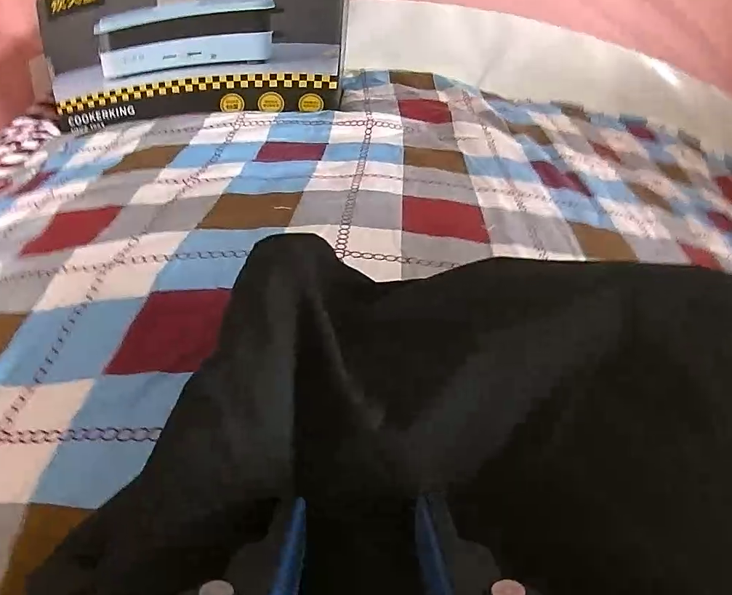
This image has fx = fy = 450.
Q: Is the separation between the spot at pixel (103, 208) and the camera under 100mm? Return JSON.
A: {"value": false}
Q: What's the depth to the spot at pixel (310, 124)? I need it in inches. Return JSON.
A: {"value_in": 21.1}
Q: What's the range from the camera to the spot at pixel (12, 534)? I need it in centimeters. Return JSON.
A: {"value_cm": 12.6}
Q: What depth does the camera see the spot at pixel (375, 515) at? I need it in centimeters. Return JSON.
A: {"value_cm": 11.6}
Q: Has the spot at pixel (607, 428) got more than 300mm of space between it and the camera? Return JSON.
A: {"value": false}
